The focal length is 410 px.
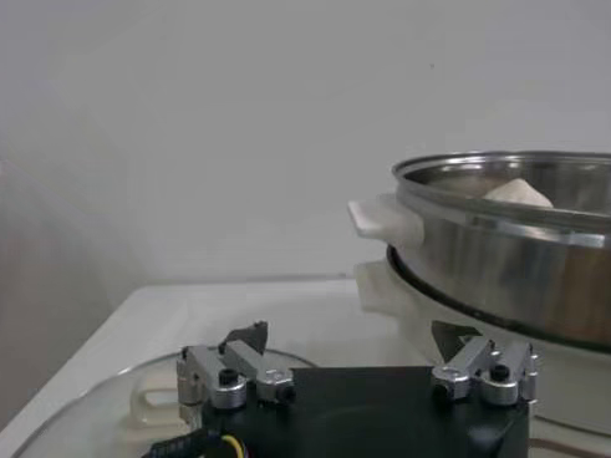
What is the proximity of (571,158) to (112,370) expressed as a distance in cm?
53.8

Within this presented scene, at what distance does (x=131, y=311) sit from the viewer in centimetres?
58.5

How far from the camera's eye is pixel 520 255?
0.21 metres

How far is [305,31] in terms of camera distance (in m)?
0.57

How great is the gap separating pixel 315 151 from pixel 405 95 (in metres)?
0.15

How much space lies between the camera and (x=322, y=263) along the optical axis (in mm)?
667

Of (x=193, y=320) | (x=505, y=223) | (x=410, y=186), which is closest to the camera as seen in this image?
(x=505, y=223)

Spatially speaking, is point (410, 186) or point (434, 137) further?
point (434, 137)

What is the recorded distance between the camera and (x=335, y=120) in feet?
1.98

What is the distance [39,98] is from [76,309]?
1.086ft

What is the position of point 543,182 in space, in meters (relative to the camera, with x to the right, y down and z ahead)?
(0.250, -0.049, 0.414)

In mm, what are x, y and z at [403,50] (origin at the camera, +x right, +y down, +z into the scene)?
(140, -253, 572)

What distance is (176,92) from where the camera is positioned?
0.59 metres

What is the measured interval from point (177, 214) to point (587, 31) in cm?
66.2

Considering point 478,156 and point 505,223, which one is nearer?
point 505,223

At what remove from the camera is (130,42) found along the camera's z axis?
0.58 m

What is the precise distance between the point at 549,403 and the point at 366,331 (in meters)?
0.29

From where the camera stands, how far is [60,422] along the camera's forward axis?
14.94 inches

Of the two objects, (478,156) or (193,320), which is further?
(193,320)

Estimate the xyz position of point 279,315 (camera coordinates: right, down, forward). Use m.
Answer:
(-0.035, 0.118, 0.560)

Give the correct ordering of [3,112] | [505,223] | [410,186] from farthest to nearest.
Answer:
1. [3,112]
2. [410,186]
3. [505,223]

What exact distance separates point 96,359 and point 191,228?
238 mm

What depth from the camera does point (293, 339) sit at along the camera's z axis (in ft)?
1.64
